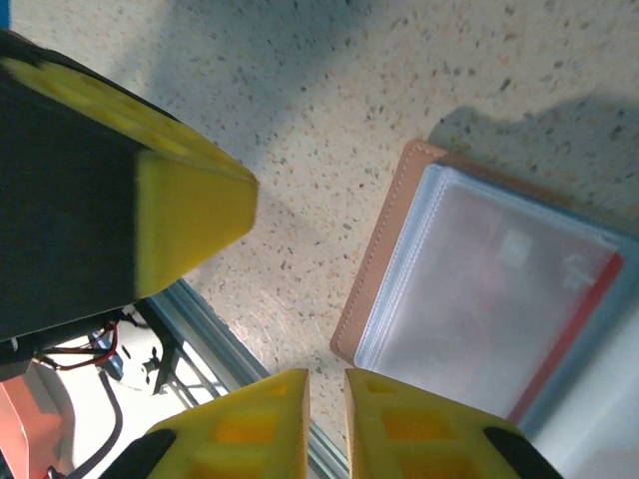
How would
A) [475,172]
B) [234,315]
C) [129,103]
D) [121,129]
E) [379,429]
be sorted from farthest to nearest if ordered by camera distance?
[234,315] → [475,172] → [129,103] → [121,129] → [379,429]

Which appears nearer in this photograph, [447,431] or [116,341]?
[447,431]

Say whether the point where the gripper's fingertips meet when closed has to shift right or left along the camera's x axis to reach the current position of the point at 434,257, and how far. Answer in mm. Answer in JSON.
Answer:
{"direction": "right", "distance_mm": 39}

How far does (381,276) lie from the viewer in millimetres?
165

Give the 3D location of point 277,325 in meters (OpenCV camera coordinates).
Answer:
(-0.025, 0.046, 0.219)

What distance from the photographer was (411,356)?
0.152 metres

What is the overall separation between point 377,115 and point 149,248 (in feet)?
0.349

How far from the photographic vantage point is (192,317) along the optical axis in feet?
0.900

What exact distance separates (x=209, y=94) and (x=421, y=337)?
0.171 metres

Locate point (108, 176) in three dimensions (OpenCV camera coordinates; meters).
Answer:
(-0.043, -0.014, 0.079)

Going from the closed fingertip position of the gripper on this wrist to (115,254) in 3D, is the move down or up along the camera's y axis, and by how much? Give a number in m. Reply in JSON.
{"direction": "up", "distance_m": 0.032}

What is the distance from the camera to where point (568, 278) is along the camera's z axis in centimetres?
11.3

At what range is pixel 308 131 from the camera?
18.0cm

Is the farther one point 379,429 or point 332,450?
point 332,450

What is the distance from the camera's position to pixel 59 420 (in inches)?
20.76

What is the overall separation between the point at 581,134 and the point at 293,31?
0.125 metres

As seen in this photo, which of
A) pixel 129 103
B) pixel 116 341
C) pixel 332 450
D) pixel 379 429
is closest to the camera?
pixel 379 429

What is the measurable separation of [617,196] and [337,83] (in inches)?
4.32

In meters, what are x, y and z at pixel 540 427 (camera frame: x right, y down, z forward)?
(0.071, 0.060, 0.126)

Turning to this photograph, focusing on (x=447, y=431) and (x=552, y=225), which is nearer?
(x=447, y=431)

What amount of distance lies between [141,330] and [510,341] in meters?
0.278

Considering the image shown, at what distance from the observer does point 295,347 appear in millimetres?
214

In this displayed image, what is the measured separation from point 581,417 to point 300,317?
5.03 inches

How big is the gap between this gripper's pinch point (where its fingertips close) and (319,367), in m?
0.116

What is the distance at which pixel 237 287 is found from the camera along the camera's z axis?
23.5cm

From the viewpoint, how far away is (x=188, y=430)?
0.207ft

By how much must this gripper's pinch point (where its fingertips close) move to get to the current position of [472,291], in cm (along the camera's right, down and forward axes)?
(5.0, -1.8, 3.9)
